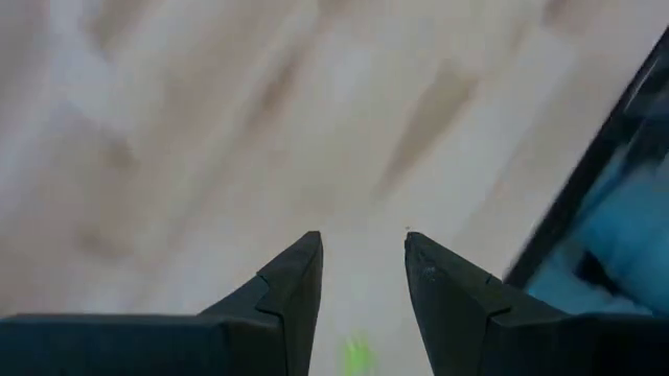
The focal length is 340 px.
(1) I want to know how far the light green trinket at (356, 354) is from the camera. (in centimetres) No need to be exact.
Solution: Approximately 25 centimetres.
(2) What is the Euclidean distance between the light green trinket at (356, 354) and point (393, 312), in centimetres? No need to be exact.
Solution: Estimated: 4 centimetres.
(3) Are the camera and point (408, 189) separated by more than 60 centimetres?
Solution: no
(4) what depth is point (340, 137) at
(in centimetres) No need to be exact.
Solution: Approximately 24 centimetres.
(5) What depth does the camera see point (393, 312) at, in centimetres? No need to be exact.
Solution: About 25 centimetres from the camera.
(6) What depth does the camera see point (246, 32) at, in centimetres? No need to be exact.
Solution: Around 23 centimetres.
